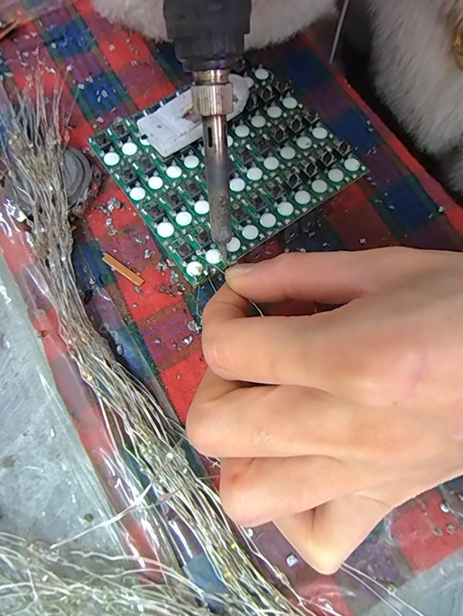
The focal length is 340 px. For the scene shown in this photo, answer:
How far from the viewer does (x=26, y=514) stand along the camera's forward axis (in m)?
0.13

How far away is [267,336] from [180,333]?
68mm

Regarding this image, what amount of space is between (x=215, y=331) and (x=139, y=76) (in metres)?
0.17

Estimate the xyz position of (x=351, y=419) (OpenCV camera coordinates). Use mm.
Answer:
(28, 26, 79)

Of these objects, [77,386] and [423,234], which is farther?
[423,234]

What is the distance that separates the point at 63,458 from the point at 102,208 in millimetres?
113

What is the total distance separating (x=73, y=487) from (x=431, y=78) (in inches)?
9.39

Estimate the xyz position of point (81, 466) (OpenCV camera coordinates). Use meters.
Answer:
(-0.060, 0.063, 0.134)

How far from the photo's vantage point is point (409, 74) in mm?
172

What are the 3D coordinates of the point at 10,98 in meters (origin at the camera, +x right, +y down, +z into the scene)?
(-0.119, -0.112, 0.185)

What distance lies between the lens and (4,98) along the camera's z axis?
0.18 m

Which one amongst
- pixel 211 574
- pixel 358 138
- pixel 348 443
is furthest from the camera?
pixel 358 138

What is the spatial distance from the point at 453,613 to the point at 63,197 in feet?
0.73

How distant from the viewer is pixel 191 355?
0.14m

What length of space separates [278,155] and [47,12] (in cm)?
17.3

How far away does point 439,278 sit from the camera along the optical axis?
0.08 meters

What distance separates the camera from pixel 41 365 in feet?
0.48

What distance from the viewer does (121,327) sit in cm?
14.8

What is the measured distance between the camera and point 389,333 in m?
0.07

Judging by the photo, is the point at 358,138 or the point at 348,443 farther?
the point at 358,138

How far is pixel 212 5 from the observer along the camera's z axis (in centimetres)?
8.9

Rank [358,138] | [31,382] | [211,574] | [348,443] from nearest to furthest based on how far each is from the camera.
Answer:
[348,443] → [211,574] → [31,382] → [358,138]

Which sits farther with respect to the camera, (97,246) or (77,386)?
(97,246)
